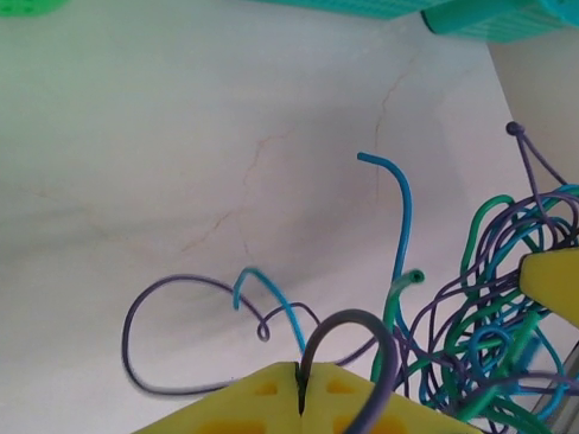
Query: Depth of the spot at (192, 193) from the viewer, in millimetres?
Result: Close to 227mm.
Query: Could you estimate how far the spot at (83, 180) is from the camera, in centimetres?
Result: It's 19.3cm away.
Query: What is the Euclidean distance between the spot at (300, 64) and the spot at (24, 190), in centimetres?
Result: Best guess: 19.1cm.
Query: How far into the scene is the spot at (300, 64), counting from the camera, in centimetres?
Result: 30.6cm, roughly.
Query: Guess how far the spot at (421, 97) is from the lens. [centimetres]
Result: Its depth is about 40.7cm.
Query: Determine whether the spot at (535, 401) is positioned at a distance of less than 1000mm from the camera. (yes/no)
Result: yes
